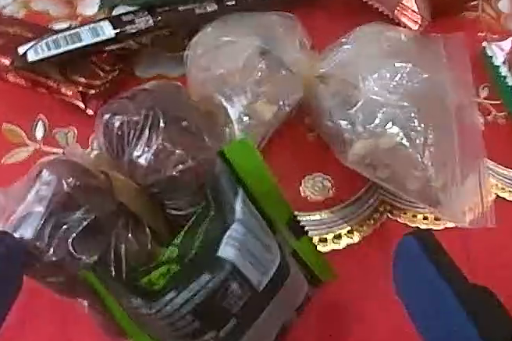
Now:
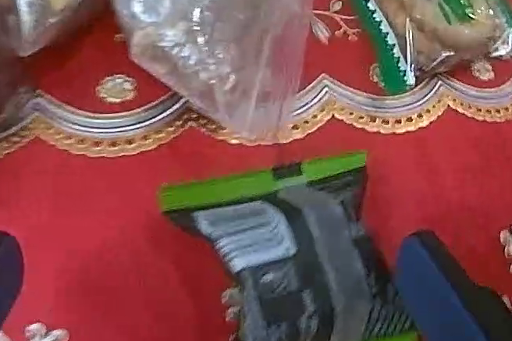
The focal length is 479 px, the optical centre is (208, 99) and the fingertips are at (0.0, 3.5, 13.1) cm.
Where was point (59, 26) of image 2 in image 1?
[264, 132]
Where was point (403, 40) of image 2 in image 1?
out of view
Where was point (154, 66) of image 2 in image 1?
[372, 172]
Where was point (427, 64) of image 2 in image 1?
out of view
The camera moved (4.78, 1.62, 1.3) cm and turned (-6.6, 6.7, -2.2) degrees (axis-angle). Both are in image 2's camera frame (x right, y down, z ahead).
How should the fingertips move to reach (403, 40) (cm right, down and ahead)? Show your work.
Match in image 1: out of view, so can't triangulate
Depth ≈ 15.9 cm
Right of the camera ≈ 6.9 cm
Down from the camera ≈ -2.1 cm
From the fingertips = (right, down, depth) - fingertips = (6.9, -2.1, 15.9) - (0.0, 3.5, 13.1) = (6.9, -5.6, 2.8) cm
Is that point where the fingertips would close? no
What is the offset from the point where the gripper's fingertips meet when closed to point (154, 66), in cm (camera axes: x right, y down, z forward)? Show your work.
Match in image 1: (372, 172)
Lens distortion: small
With the camera's turn undone = (372, 172) rotated by (6.6, -6.7, 2.2) degrees = (308, 120)
Parallax in x = 308 - 154 = 154 px
Pixels from centre = 308 - 208 = 100 px
Depth = (focal length · move right - pixels from centre · move ahead) / parallax = (479 · 4.78 - 100 · 1.3) / 154 = (2289.62 - 130) / 154 = 2159.62 / 154 = 14.0 cm
Right of the camera = (x - centre x) · depth / focal length = (154 - 208) · 14.0 / 479 = -1.6 cm
Down from the camera = (y - centre y) · depth / focal length = (66 - 99) · 14.0 / 479 = -1.0 cm
From the fingertips = (right, down, depth) - fingertips = (-1.6, -1.0, 14.0) - (0.0, 3.5, 13.1) = (-1.6, -4.5, 0.9) cm
Is that point where the fingertips would close? no
